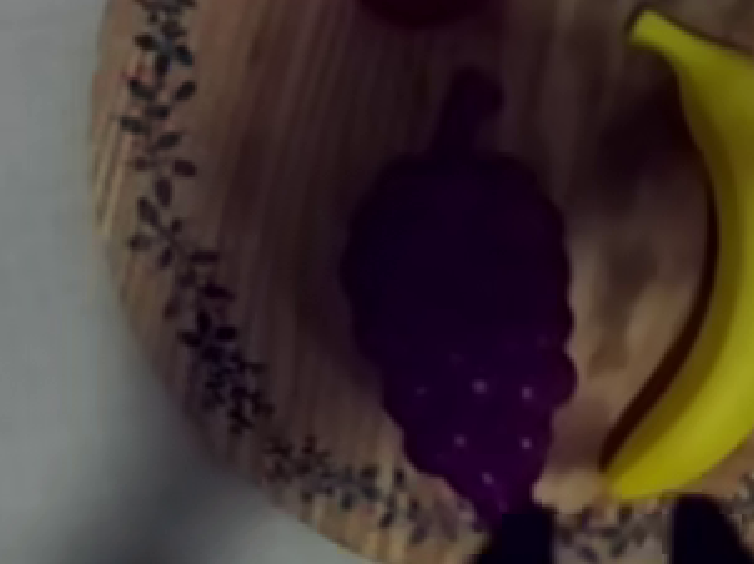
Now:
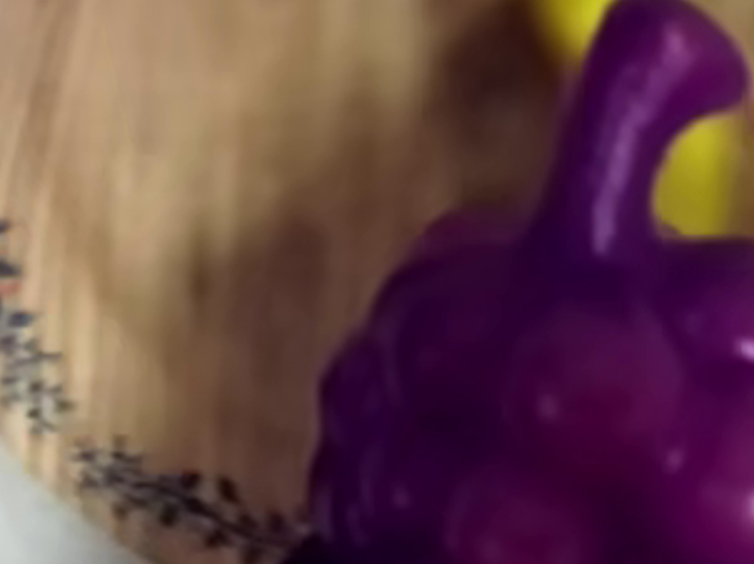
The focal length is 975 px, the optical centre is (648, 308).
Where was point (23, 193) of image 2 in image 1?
[232, 236]
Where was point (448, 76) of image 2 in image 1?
[602, 154]
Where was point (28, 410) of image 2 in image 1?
[228, 410]
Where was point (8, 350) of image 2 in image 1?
[213, 360]
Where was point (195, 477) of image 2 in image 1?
[372, 468]
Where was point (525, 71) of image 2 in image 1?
[664, 153]
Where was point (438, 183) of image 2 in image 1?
[589, 240]
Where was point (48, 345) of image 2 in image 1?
[250, 358]
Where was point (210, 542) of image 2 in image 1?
[380, 521]
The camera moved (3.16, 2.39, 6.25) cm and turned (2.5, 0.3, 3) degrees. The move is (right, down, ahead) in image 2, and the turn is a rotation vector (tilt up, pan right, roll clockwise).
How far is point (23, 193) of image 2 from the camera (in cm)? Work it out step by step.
In image 1: (232, 236)
Lens distortion: too large to triangulate
Depth ~ 20.5 cm
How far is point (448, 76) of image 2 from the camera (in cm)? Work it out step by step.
In image 1: (602, 154)
Lens distortion: too large to triangulate
Depth ~ 22.9 cm
